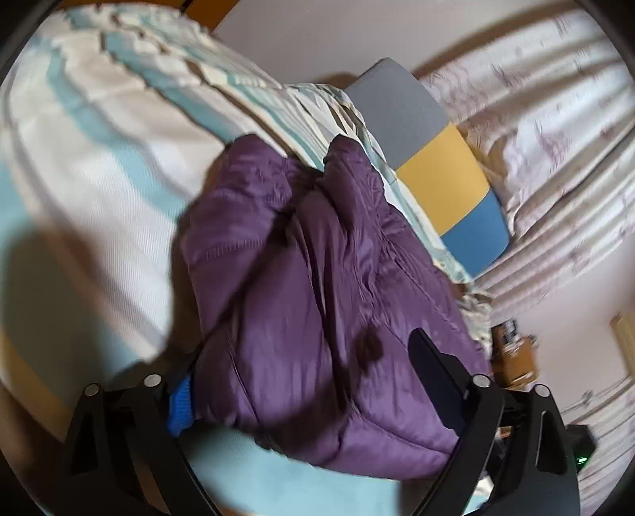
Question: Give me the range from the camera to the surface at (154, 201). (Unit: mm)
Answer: I'd estimate 109 millimeters.

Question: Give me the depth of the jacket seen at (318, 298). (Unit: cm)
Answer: Depth: 11.7 centimeters.

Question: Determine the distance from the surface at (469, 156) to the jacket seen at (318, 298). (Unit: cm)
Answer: Best guess: 112.8 centimeters.

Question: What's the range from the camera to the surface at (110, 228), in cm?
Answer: Depth: 8.4 centimeters.

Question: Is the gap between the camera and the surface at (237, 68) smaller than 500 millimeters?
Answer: Yes.

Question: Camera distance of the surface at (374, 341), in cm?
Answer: 12.0 centimeters or so.

